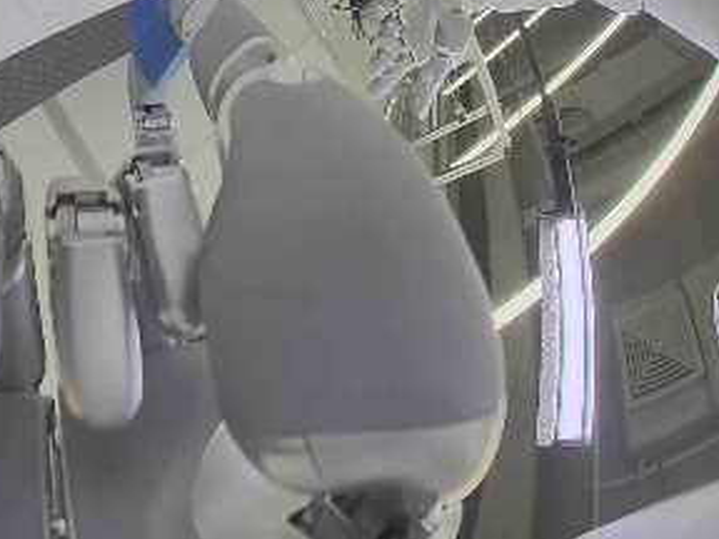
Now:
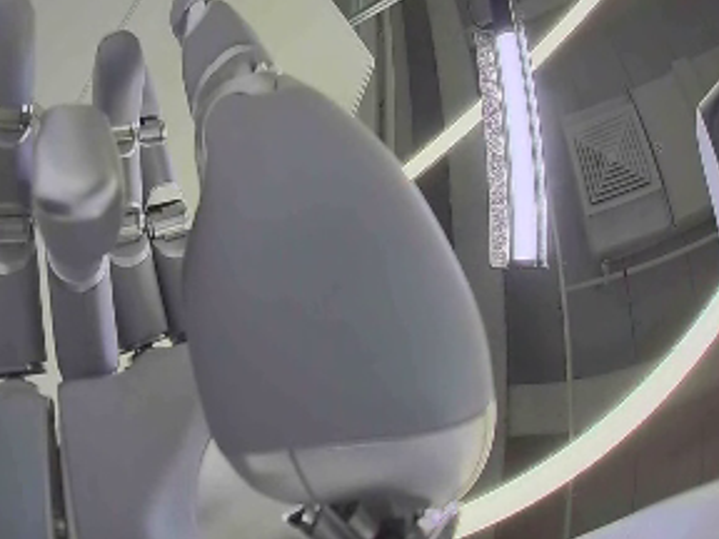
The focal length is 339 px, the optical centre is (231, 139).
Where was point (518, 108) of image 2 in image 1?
[573, 289]
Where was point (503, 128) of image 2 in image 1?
[558, 308]
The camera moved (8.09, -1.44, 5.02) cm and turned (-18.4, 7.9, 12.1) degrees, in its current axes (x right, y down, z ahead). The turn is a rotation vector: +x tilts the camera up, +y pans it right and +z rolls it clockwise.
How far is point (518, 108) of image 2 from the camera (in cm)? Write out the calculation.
In image 1: (573, 289)
Lens distortion: too large to triangulate
Estimated depth: about 51.0 cm
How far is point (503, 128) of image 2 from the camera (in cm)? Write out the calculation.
In image 1: (558, 308)
Lens distortion: too large to triangulate
Estimated depth: about 52.4 cm
